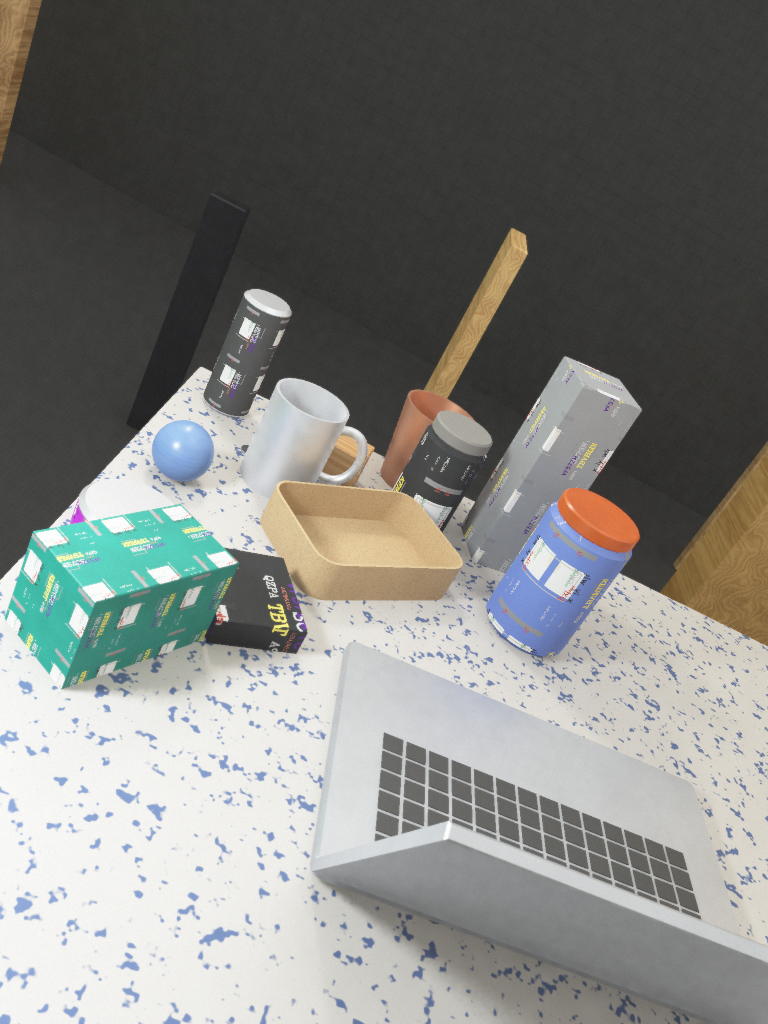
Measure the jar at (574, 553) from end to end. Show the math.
True size ~ 16.4 cm
Edge pixels: (514, 645), (609, 502)
Size in pixels = sqrt((609 - 514)**2 + (645 - 502)**2) = 172 px
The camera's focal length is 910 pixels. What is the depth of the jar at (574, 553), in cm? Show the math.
Depth = focal length * true size / size in pixels = 910 * 16.4 / 172 = 86.8 cm
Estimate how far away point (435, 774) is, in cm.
66.9
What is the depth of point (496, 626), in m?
0.885
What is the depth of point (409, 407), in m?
1.001
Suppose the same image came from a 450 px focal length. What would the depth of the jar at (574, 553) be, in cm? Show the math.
Depth = focal length * true size / size in pixels = 450 * 16.4 / 172 = 42.9 cm
